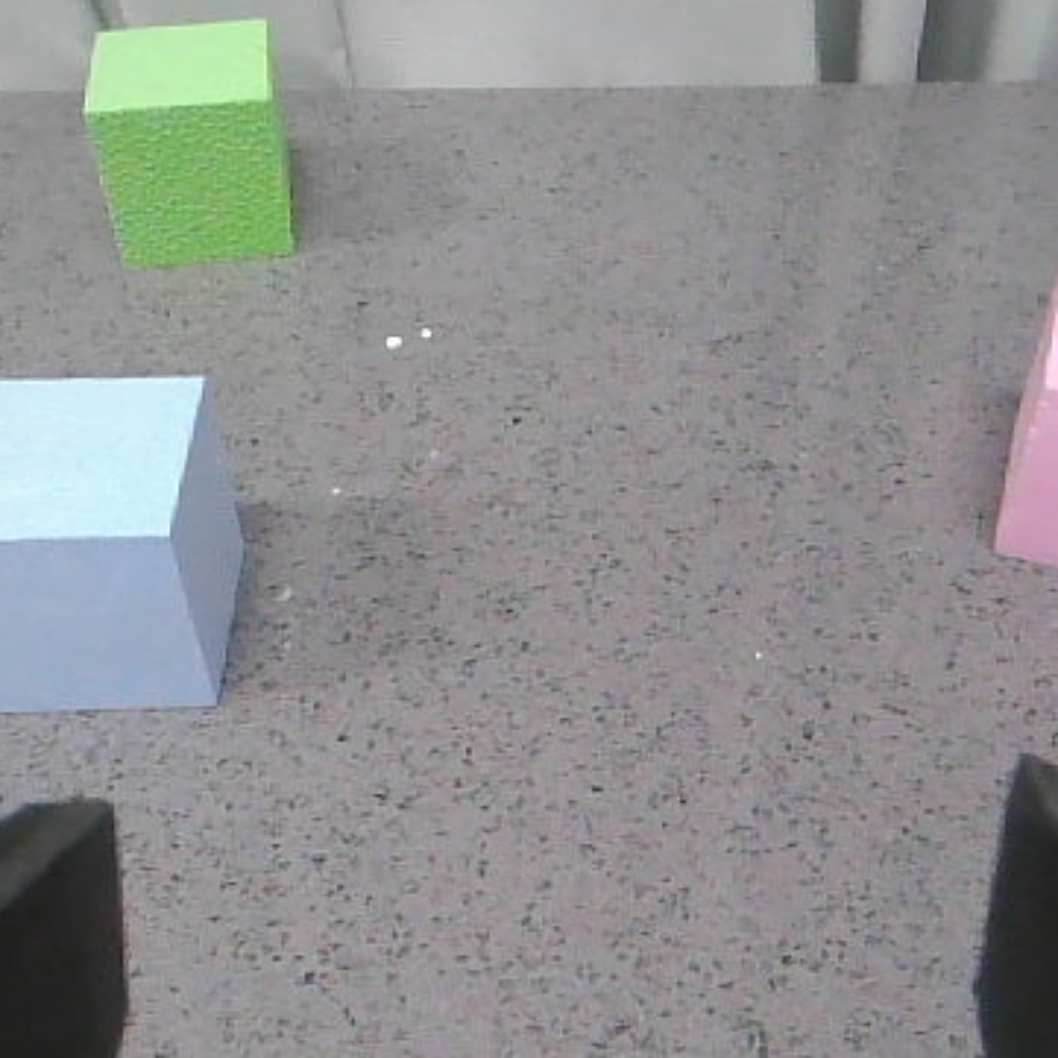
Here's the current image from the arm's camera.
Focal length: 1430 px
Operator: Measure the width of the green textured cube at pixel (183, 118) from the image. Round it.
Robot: approx. 6 cm
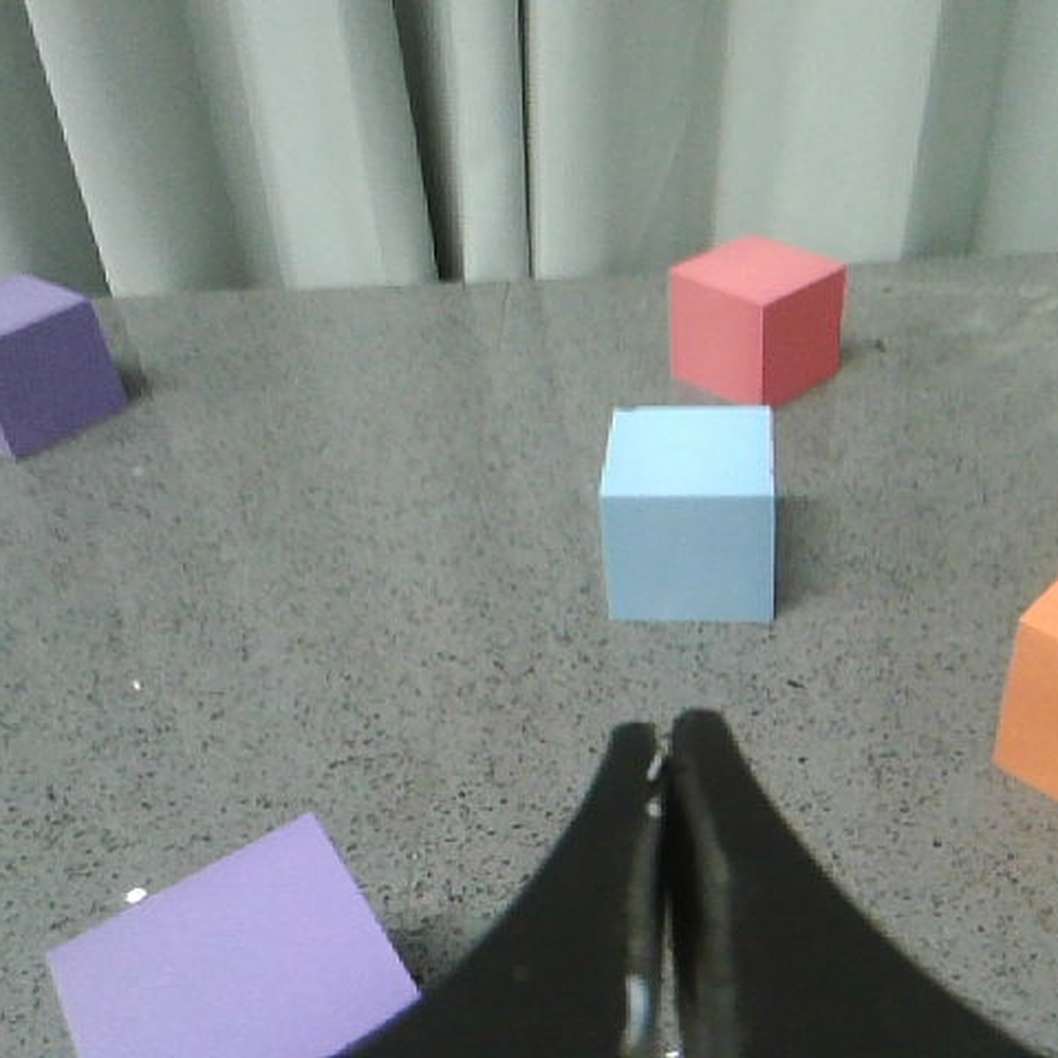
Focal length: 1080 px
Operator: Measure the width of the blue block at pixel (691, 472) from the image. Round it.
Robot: approx. 6 cm
